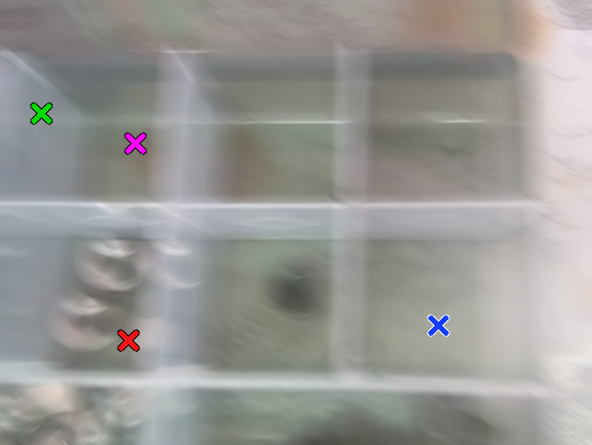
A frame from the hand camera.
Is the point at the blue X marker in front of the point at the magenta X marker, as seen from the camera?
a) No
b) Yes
b
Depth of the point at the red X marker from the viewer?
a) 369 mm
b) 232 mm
b
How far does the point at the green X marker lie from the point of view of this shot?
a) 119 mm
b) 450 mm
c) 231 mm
c
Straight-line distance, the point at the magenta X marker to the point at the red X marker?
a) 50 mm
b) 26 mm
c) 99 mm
c
